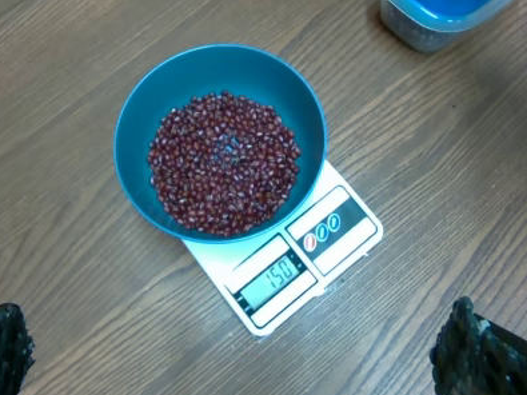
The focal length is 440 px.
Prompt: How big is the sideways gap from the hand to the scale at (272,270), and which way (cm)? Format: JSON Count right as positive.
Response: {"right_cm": 2.9}

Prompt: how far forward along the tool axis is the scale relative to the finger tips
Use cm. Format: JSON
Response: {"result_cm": 24.0}

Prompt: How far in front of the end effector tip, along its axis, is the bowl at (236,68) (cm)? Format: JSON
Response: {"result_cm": 31.8}

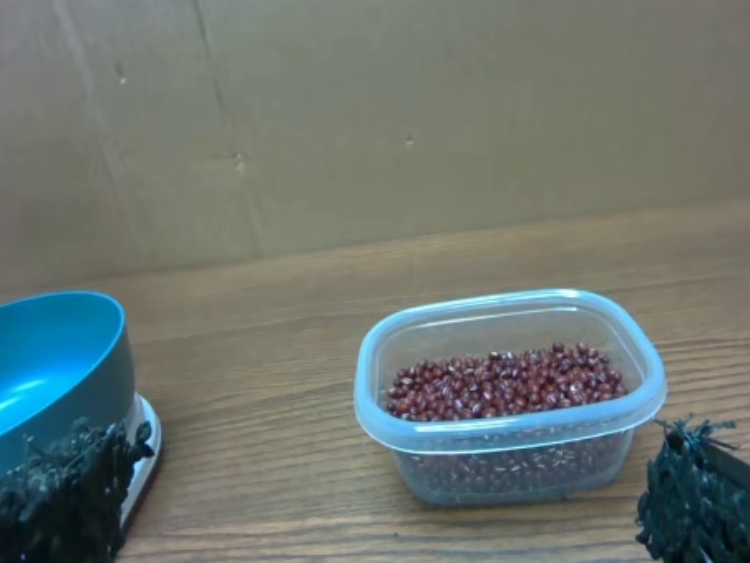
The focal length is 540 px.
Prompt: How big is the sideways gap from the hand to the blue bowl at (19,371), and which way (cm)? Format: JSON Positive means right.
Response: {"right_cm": -26.5}

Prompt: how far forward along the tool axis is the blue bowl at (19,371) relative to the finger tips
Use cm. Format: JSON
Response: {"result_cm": 23.4}

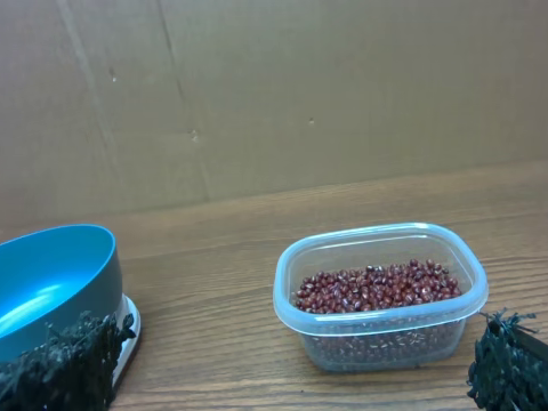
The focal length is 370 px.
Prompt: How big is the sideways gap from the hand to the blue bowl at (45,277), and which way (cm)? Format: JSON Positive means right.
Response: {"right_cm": -26.3}

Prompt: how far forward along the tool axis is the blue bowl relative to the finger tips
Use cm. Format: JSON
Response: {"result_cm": 23.5}

